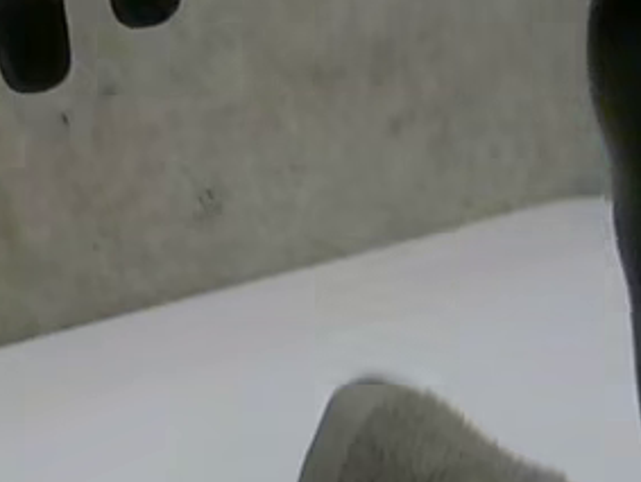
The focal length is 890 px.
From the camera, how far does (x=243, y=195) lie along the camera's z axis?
2.391 feet

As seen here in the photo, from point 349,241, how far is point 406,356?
261 millimetres

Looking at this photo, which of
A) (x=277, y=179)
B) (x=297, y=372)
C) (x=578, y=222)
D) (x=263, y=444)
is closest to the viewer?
(x=263, y=444)

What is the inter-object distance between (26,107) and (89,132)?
5.0 centimetres

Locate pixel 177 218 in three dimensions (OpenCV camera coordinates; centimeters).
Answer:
(-11.1, -1.7, 69.3)

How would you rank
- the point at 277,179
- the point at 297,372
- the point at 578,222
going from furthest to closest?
the point at 578,222 > the point at 277,179 > the point at 297,372

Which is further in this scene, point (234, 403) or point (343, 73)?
point (343, 73)

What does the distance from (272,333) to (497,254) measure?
240mm

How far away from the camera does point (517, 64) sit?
0.906m

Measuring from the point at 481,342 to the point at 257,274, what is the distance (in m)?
0.232

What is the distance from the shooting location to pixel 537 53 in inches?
36.31

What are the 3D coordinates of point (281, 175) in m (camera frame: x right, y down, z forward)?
(-0.033, -0.053, 0.749)

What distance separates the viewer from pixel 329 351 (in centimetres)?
56.2

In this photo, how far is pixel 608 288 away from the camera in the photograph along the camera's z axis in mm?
653

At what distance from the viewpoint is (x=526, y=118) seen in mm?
925

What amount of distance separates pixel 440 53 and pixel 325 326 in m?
0.336

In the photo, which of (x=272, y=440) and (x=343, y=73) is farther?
(x=343, y=73)

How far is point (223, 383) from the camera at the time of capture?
0.517 meters

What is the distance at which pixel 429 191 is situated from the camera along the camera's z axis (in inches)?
33.70

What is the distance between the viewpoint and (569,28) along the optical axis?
3.100 feet

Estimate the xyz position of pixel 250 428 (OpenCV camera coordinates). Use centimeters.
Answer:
(-3.6, 9.8, 45.5)

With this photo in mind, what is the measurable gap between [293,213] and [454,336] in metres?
0.224

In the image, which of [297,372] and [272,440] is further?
[297,372]
